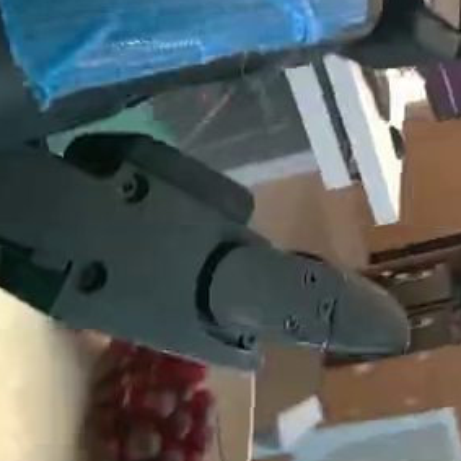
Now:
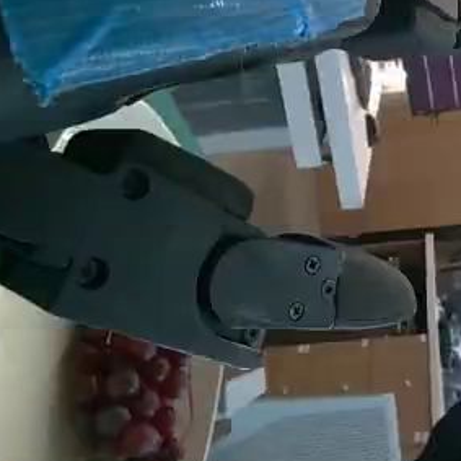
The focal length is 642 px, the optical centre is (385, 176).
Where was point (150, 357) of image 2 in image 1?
[170, 413]
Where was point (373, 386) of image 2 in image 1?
[433, 402]
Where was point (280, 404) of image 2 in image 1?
[338, 432]
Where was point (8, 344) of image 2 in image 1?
[16, 421]
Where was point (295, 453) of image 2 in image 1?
out of view
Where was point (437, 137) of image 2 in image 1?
out of view
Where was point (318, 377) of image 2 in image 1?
[380, 395]
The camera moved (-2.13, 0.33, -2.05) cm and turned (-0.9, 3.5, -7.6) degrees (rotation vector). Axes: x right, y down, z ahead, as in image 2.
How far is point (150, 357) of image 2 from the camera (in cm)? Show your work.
Same point in image 1: (170, 413)
Lens distortion: small
With the camera's turn undone = (170, 413) rotated by (0.9, -3.5, 7.6) degrees = (97, 374)
Shift in x = 97 - 150 = -53 px
Pixels from centre = 97 - 385 = -288 px
Depth = (focal length * move right - pixels from centre * move ahead) / shift = (642 * (-2.13) - (-288) * (-2.05)) / (-53) = (-1367.46 - 590.4) / (-53) = -1957.86 / (-53) = 36.9 cm
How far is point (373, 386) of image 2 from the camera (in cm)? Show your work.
Same point in image 1: (433, 402)
Lens distortion: small
With the camera's turn undone = (433, 402) rotated by (0.9, -3.5, 7.6) degrees = (364, 392)
Shift in x = 364 - 373 = -9 px, too small to triangulate
Estimated depth: about 277.5 cm
